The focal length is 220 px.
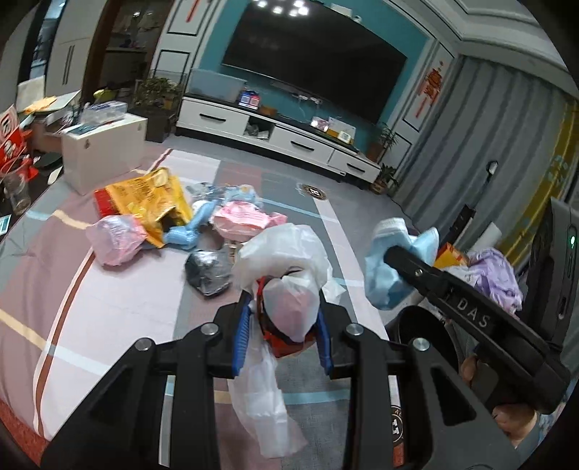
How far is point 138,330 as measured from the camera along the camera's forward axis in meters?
0.201

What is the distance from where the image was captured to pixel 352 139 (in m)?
2.124

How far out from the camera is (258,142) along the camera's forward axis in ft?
6.081

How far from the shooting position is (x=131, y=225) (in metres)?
0.244

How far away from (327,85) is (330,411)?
2297 mm

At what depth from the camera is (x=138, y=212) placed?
11.04 inches

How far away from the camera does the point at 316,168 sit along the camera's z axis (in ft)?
6.956

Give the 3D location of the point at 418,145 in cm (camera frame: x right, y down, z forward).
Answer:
(171.6, -108.4, 223.1)

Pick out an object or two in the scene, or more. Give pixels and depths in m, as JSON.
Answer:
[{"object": "white plastic bag", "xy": [286, 260], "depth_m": 0.089}]

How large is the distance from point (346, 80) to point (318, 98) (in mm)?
350

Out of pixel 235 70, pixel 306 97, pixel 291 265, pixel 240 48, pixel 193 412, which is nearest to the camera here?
pixel 193 412

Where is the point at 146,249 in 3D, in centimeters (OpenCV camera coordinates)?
(-20.1, 2.5, 28.9)

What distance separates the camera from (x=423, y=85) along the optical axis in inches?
69.41

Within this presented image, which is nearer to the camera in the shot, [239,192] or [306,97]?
[239,192]

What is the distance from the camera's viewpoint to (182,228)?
12.34 inches

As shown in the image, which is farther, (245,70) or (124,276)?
(245,70)

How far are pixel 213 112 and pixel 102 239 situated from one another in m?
1.763

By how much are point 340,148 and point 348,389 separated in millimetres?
2069
